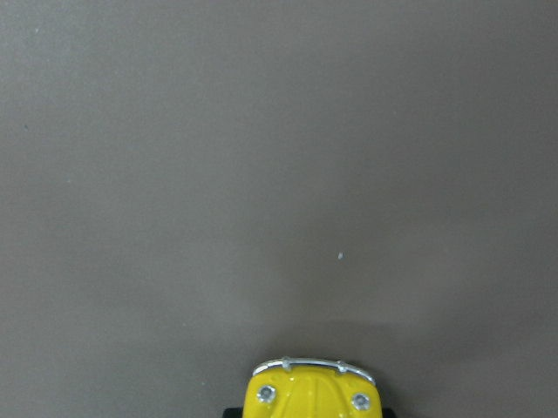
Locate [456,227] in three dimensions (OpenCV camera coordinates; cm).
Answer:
(6.3, 0.6, 14.3)

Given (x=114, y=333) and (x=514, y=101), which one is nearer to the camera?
(x=514, y=101)

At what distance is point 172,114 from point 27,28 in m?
0.060

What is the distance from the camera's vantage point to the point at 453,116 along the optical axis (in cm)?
13.8

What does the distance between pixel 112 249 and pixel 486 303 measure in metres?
0.140

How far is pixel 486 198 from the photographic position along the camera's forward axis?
14.1cm

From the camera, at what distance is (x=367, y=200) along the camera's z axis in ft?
0.472

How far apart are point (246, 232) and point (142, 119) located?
5.5 cm

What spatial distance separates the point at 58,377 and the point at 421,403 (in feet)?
0.470

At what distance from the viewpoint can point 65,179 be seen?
150 millimetres

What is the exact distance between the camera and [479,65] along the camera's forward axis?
0.135 meters

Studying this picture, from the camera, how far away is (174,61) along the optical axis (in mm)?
142

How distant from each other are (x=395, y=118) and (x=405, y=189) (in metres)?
0.025

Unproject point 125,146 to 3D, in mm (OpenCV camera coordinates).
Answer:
(-56, -23, 147)

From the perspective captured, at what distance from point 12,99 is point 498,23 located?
172 mm

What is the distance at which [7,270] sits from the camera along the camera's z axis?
15.7 centimetres

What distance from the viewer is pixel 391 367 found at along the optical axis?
0.152 m

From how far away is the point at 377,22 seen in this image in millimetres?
135

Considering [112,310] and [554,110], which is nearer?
[554,110]

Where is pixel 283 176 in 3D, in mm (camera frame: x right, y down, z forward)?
(2, -12, 145)
